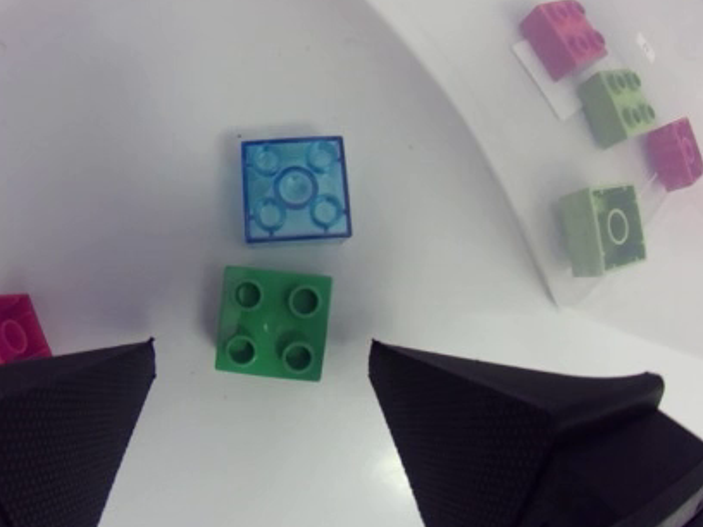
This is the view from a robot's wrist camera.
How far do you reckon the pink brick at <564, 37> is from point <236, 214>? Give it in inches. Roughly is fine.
6 inches
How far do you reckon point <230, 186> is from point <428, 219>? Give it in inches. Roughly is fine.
3 inches
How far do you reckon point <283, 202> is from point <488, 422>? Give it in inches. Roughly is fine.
3 inches
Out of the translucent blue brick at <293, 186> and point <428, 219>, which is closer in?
The translucent blue brick at <293, 186>
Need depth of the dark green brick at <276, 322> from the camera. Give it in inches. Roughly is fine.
4 inches
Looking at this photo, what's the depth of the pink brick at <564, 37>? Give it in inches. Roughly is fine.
5 inches
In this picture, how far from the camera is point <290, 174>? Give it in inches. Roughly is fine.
4 inches
